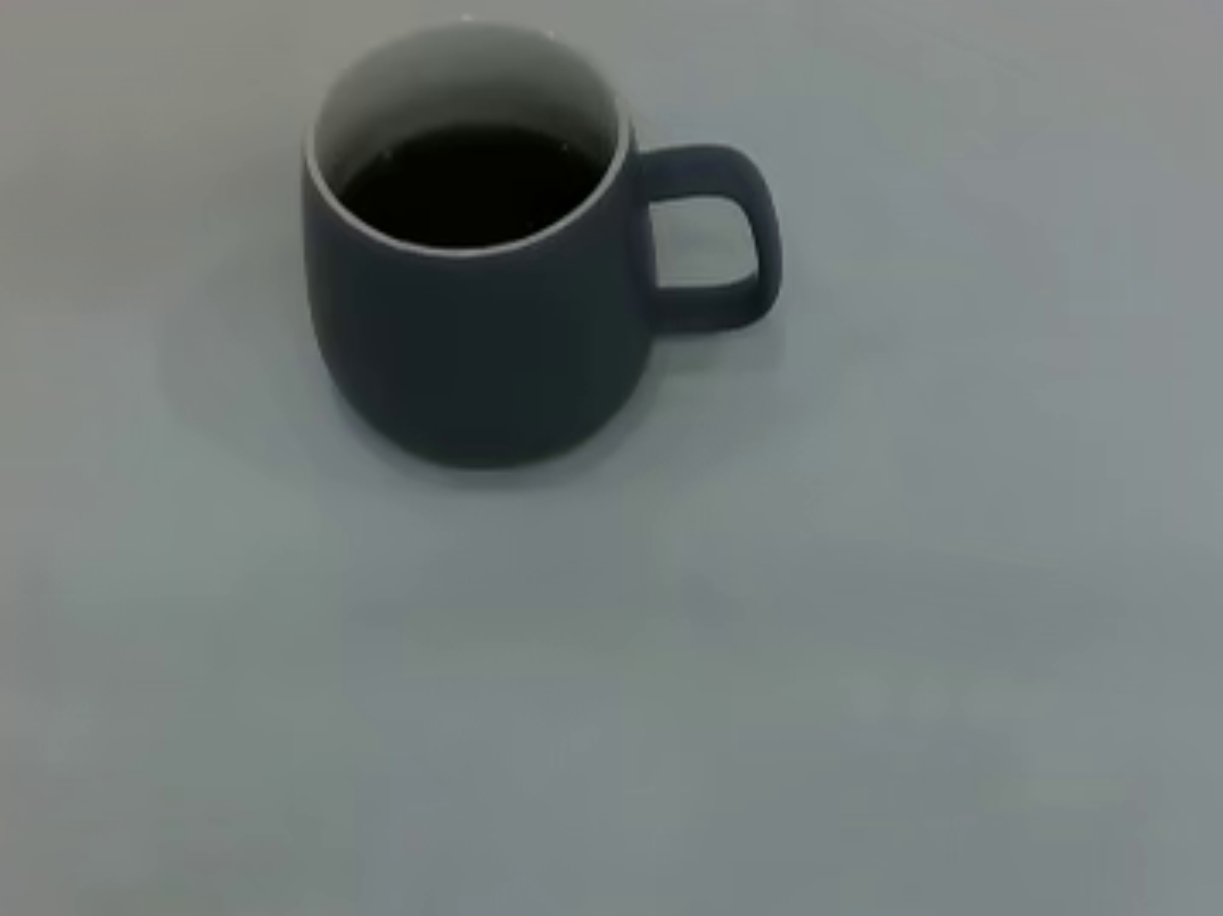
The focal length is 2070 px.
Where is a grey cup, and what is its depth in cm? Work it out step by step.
Pixel: (490, 258)
Edges: (383, 46), (629, 396)
Size in the image = √((629 - 383)² + (396 - 46)²) = 428 px
Physical size ≈ 11.3 cm
Distance = focal length × physical size / size in the image = 2070 × 11.3 / 428 = 54.7 cm
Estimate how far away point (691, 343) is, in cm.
60.6
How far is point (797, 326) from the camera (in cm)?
60.9
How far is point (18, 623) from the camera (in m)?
0.558
